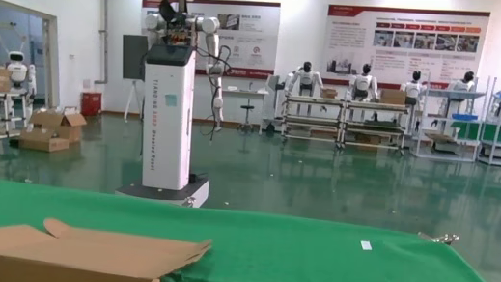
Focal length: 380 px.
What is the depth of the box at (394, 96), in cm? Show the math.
True span ≈ 35.2 cm
Edges: (380, 95), (405, 98)
Span in pixels = sqrt((405 - 380)^2 + (98 - 95)^2) = 25 px
Distance = focal length * true span / span in pixels = 380 * 35.2 / 25 = 535.0 cm
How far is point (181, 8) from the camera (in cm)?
255.6
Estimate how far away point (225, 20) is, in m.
6.324
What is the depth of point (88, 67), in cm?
680.6
